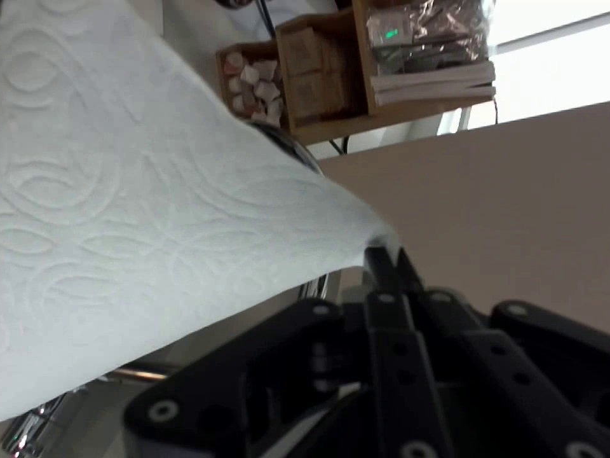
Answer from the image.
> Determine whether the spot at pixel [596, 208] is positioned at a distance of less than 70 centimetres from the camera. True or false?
True.
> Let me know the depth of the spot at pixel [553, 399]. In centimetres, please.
8.2 centimetres.
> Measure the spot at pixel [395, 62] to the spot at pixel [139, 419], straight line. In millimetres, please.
669 millimetres.
